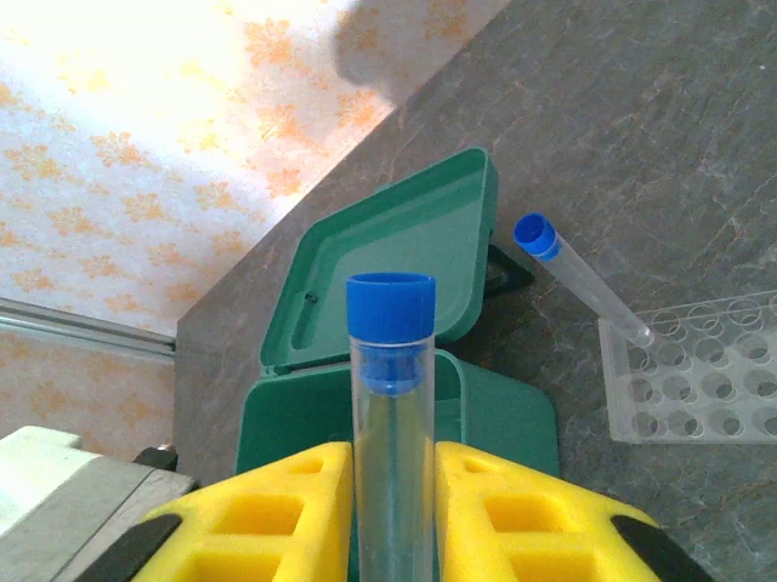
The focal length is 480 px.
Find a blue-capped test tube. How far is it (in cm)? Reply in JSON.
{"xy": [390, 303], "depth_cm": 8.0}
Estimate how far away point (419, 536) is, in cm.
9.0
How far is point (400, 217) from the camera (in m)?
0.42
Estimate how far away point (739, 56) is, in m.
0.32
